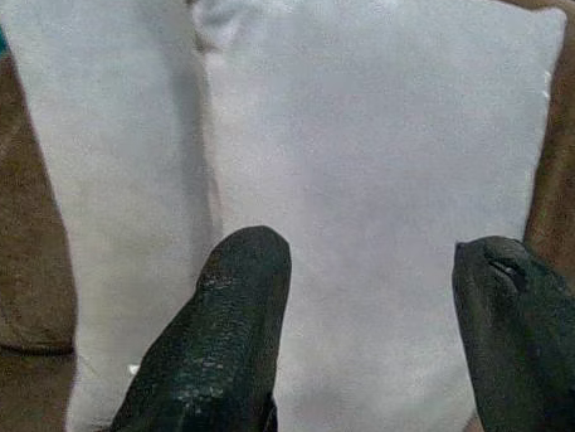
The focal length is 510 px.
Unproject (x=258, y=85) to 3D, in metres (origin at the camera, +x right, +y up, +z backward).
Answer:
(-0.015, 0.067, -0.264)

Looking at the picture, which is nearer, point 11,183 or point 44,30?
point 44,30

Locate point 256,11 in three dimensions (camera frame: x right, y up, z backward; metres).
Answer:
(-0.016, 0.101, -0.256)

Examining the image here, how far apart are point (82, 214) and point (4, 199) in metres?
0.105

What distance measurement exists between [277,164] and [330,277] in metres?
0.072

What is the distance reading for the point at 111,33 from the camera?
326mm

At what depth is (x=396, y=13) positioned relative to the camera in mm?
280

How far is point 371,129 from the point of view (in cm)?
27.7

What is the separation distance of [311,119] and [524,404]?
0.218 meters

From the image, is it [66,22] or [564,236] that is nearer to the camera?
[66,22]

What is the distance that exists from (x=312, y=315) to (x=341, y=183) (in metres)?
0.080

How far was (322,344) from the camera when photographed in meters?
0.307

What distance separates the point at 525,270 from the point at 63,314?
48.6 cm

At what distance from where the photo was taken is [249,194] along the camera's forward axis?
0.920 feet

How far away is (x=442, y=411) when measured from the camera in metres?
0.364

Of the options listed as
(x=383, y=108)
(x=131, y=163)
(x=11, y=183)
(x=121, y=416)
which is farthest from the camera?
(x=11, y=183)

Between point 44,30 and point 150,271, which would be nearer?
point 44,30

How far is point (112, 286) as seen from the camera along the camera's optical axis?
0.401 m

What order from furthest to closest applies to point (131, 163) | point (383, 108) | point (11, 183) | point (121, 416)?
point (11, 183), point (131, 163), point (383, 108), point (121, 416)

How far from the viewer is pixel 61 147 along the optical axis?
361mm

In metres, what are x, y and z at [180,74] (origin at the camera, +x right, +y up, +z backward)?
(-0.067, 0.089, -0.328)

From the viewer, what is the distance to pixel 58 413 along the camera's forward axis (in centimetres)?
49.2

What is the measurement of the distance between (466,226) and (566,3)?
1.141ft
